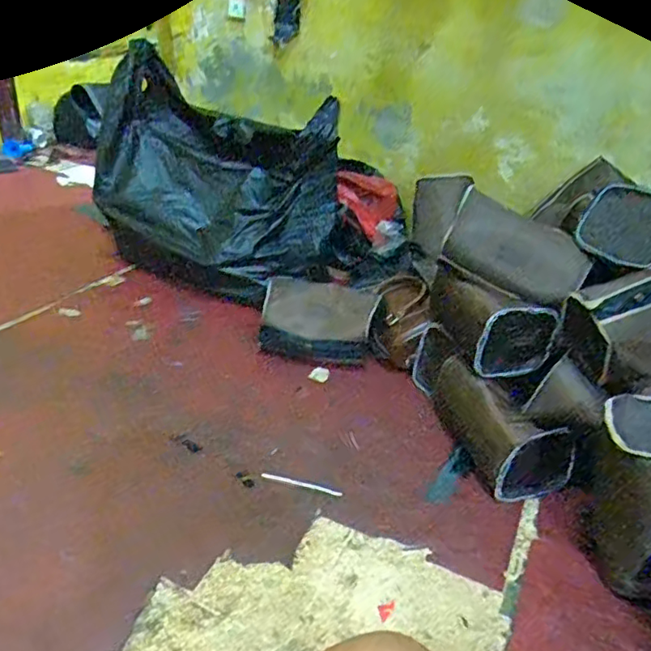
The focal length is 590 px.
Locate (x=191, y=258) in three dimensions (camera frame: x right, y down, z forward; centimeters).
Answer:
(-30.9, -15.4, 135.5)

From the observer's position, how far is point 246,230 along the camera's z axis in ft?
4.335

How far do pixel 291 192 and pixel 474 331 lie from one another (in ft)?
1.988

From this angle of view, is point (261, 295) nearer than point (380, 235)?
Yes

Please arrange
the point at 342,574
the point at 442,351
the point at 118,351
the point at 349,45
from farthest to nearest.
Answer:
the point at 349,45, the point at 118,351, the point at 442,351, the point at 342,574

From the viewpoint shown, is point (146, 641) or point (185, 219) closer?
point (146, 641)

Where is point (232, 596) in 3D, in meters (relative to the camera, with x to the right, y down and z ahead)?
(-0.112, 0.328, 0.711)

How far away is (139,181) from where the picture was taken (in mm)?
1412

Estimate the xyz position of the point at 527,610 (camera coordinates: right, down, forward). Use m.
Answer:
(0.257, 0.363, 0.748)

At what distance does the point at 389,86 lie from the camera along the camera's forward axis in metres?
1.541

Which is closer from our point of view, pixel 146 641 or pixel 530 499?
pixel 146 641

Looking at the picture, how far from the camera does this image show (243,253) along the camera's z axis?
4.274ft

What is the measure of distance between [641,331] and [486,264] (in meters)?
0.337

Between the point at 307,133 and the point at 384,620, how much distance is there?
1035 millimetres

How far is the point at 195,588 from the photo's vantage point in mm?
720

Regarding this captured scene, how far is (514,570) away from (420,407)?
34.8 centimetres

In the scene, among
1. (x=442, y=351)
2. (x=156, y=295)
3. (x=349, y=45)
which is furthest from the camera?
(x=349, y=45)

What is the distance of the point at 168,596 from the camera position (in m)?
0.705

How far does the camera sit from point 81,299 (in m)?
1.301

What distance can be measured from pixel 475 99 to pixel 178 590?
1251mm

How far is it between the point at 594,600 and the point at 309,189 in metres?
1.016

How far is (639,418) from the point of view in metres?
0.783

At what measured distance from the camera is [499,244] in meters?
0.994
